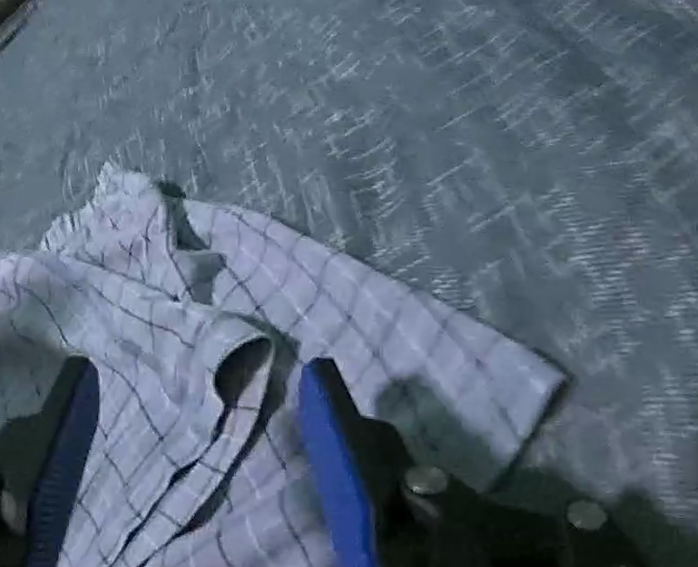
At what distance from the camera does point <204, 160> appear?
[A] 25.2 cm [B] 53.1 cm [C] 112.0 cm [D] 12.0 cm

[A] 25.2 cm

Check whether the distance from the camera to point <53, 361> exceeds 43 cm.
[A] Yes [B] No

[B] No

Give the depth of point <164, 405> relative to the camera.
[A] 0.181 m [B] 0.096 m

[A] 0.181 m

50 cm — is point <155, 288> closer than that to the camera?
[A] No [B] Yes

[B] Yes

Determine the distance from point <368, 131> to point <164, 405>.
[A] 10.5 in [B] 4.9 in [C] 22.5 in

[B] 4.9 in

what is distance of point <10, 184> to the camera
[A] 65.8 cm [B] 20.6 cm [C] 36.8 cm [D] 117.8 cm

[C] 36.8 cm

